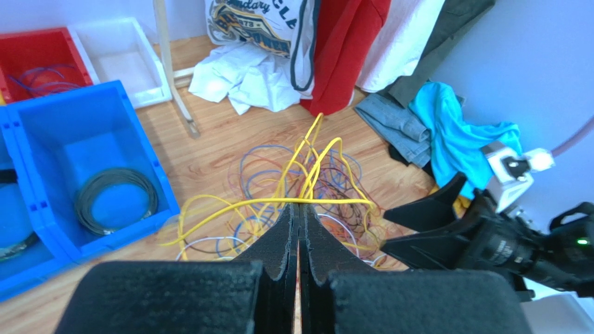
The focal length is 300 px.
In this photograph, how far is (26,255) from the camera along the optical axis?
441 millimetres

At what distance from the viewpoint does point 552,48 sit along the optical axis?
566 mm

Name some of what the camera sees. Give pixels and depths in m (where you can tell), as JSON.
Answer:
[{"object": "blue bin", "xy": [69, 136], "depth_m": 0.516}, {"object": "dark coil", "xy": [115, 174], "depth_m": 0.518}, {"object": "bench", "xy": [223, 132], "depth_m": 0.628}, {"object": "yellow cable", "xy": [327, 150]}]

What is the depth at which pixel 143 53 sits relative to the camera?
631 mm

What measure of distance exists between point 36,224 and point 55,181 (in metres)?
0.112

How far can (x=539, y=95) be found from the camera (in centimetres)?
61.0

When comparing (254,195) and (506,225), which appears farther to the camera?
(254,195)

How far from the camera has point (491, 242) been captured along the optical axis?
0.303 metres

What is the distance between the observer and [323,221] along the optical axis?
587mm

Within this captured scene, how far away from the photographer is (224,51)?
689mm

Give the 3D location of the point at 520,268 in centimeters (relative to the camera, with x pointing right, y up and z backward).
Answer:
(24.0, -10.8, -32.6)

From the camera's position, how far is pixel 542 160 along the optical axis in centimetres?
30.6

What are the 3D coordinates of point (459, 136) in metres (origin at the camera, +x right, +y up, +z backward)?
(0.351, 0.075, -0.665)

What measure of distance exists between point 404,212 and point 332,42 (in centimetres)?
26.4

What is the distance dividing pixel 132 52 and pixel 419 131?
2.186 feet

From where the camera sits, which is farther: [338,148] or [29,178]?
[338,148]

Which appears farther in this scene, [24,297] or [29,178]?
[24,297]

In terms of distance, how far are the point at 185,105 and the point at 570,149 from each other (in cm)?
79.5
